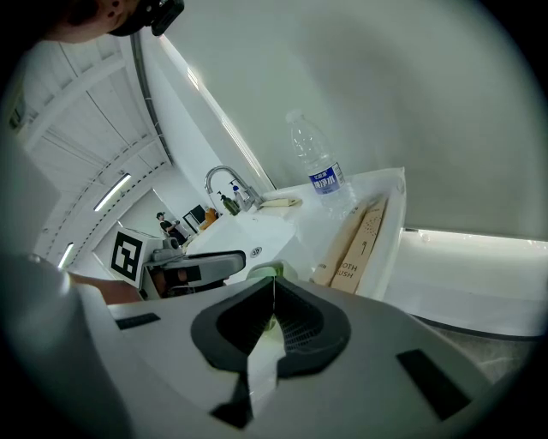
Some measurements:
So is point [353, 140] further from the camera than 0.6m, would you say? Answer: No
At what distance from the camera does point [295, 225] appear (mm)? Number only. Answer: 336
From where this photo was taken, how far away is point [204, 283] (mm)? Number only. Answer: 142
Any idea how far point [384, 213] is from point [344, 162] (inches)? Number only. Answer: 13.6
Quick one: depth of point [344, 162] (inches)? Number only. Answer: 17.1
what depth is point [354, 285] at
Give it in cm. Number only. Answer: 12.1
